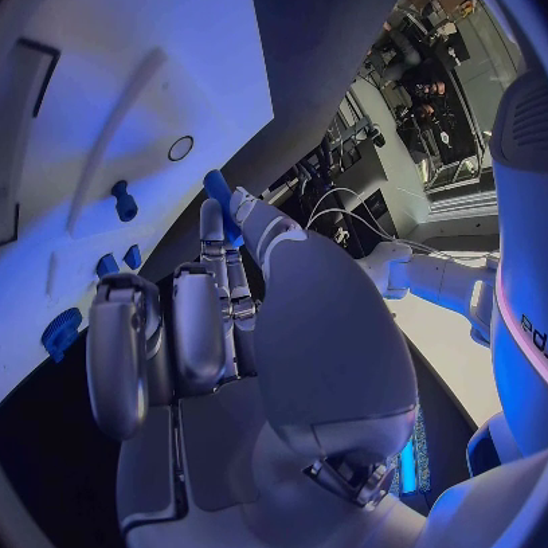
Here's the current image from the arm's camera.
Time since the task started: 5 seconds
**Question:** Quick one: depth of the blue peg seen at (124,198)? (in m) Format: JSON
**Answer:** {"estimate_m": 0.08}

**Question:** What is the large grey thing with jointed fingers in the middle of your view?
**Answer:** It is a robotic hand.

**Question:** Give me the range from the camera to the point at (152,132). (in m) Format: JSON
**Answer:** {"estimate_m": 0.08}

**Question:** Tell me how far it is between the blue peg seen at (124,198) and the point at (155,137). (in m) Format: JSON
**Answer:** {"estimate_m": 0.04}

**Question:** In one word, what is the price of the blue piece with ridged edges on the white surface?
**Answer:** Unknown

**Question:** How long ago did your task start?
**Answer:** Your task started 5 seconds ago.

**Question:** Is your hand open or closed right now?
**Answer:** Closed around a blue object

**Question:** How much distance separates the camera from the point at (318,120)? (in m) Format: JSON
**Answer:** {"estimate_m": 0.32}

